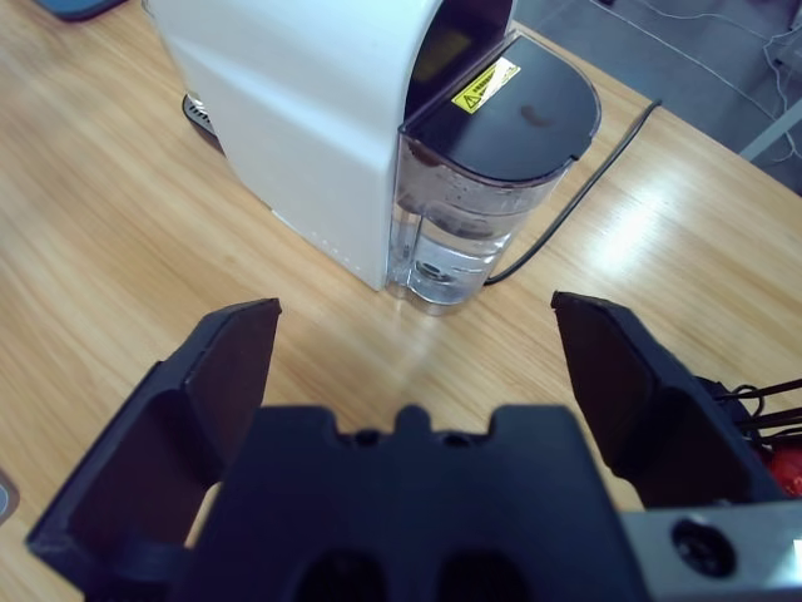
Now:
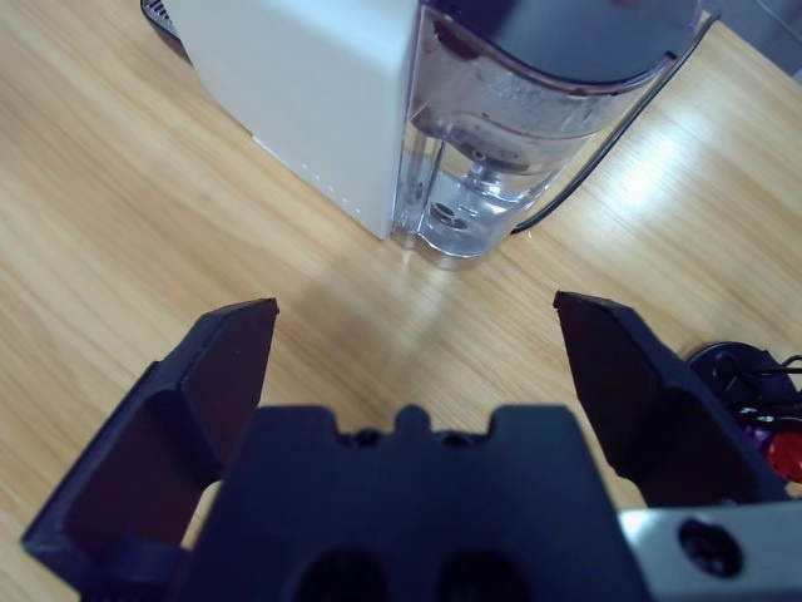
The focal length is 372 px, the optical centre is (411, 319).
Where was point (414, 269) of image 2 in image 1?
[405, 315]
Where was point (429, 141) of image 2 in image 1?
[411, 216]
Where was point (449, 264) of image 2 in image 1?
[435, 310]
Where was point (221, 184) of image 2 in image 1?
[244, 249]
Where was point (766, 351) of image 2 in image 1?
[719, 383]
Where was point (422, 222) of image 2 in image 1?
[411, 276]
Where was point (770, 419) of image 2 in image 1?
hidden
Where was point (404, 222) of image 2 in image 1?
[396, 277]
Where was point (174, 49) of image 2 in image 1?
[209, 142]
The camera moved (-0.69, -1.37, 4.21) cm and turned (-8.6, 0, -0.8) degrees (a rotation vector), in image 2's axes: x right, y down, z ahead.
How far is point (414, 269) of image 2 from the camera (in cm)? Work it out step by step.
Match in image 1: (405, 315)
Lens distortion: small
With the camera's turn undone = (405, 315) rotated by (8.6, 0, 0.8) degrees = (405, 259)
Shift in y = 259 − 269 = -10 px
Pixels from centre = 259 − 319 = -60 px
Depth = (focal length × move down − pixels from centre × move ahead) ÷ shift = (372 × (-1.37) − (-60) × 4.21) ÷ (-10) = (-509.64 − (-252.6)) ÷ (-10) = -257.04 ÷ (-10) = 25.7 cm
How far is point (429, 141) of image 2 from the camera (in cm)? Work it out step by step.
Match in image 1: (411, 216)
Lens distortion: small
With the camera's turn undone = (411, 216) rotated by (8.6, 0, 0.8) degrees = (413, 153)
Shift in x = 413 − 429 = -16 px
Pixels from centre = 413 − 411 = 2 px
Depth = (focal length × move right − pixels from centre × move ahead) ÷ shift = (372 × (-0.69) − 2 × 4.21) ÷ (-16) = (-256.68 − 8.42) ÷ (-16) = -265.1 ÷ (-16) = 16.6 cm
